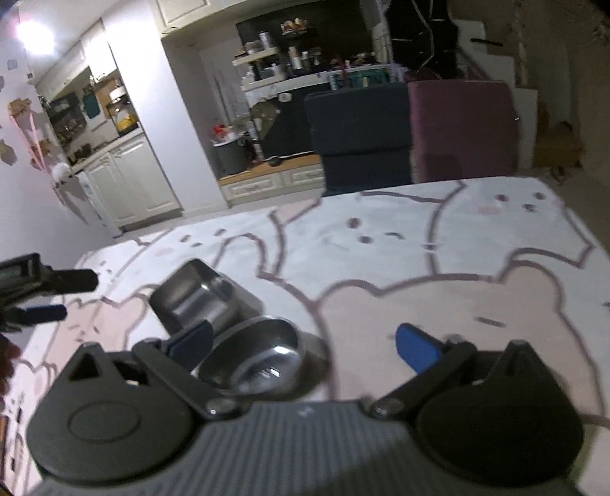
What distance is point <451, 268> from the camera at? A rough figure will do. 32 cm
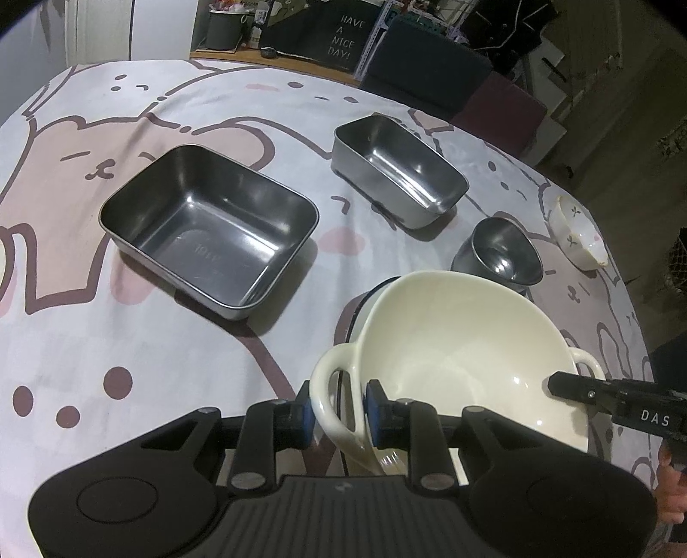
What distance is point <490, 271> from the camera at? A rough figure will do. 26 cm
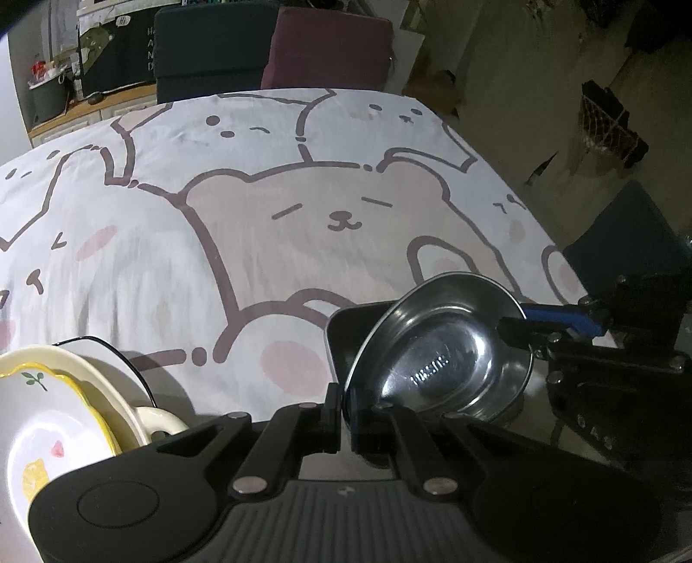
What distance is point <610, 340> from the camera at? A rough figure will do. 34 cm
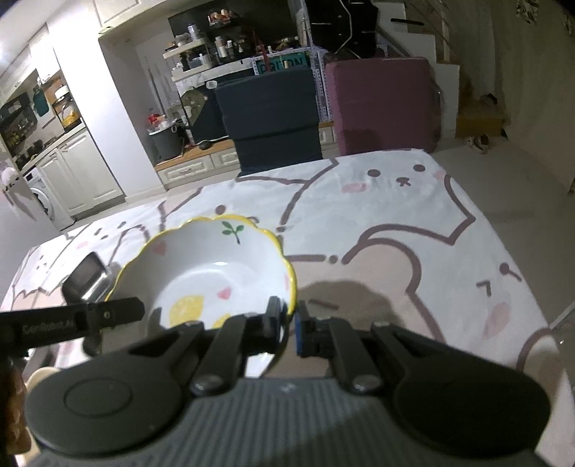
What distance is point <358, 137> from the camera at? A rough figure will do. 164 cm
